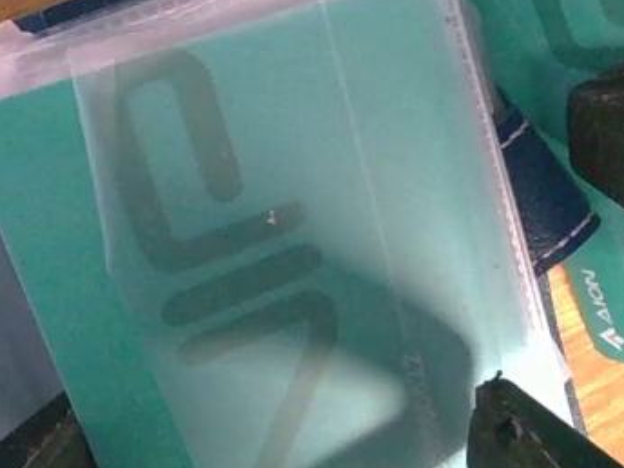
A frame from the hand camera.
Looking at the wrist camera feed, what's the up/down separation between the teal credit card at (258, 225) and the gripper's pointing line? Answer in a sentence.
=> To bring the jaws onto the teal credit card at (258, 225) vertically in the wrist view, the gripper should travel 0.030 m up.
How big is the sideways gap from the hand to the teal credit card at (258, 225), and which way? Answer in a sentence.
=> The horizontal offset in the image from the tool tip to the teal credit card at (258, 225) is 0.004 m left.
